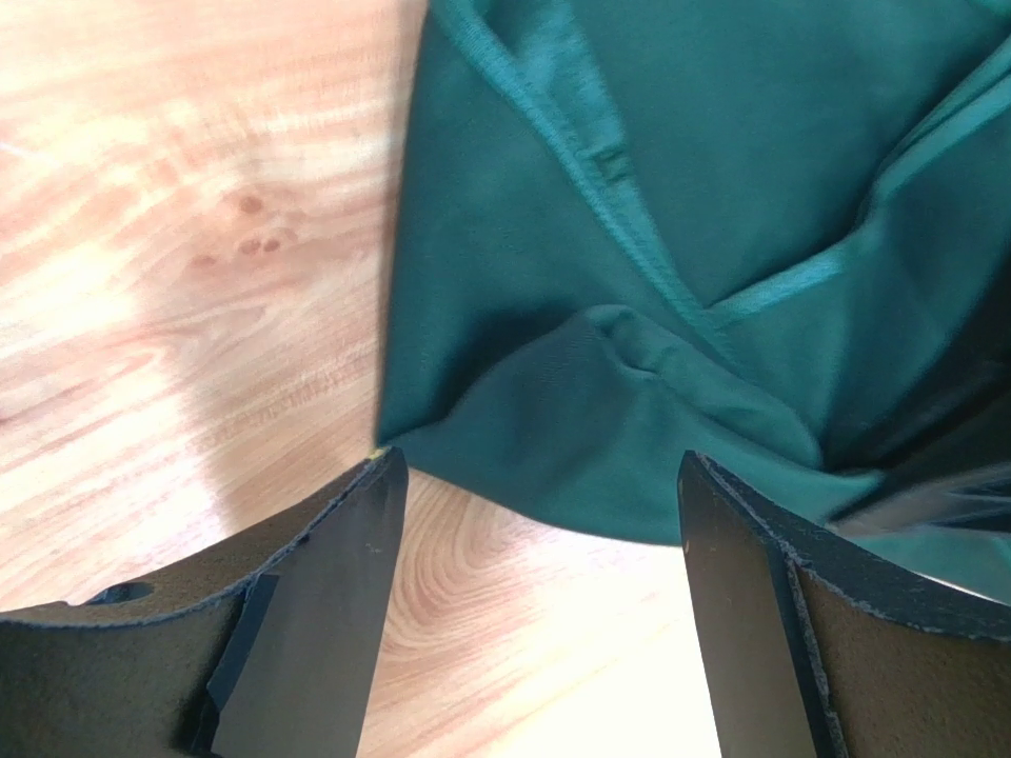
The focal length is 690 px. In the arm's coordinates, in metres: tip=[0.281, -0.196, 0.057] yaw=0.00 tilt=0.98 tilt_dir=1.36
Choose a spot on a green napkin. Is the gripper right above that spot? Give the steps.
Green napkin: at (719, 180)
Going straight down, the gripper lands at: (499, 465)
Gap right in the image ≈ 0.074 m
Gap up in the image ≈ 0.091 m
Image right, in the arm's axes = (cos(yaw), sin(yaw)) = (cos(0.00), sin(0.00)) = (1.000, 0.000)
Image up, in the arm's axes = (-sin(yaw), cos(yaw)) = (0.000, 1.000)
Move = gap right · image right + gap up · image up = 0.074 · (1.000, 0.000) + 0.091 · (0.000, 1.000) = (0.074, 0.091) m
New position = tip + move = (0.281, -0.196) + (0.074, 0.091) = (0.355, -0.105) m
Length of the move = √(0.074² + 0.091²) = 0.117 m
Lined up (within 0.02 m)? 0.117 ≥ 0.02, so no
